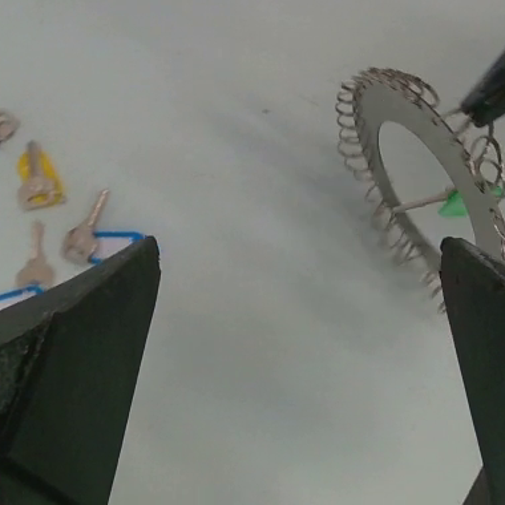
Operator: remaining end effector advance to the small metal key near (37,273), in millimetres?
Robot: 96
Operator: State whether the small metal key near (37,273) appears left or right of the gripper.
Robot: left
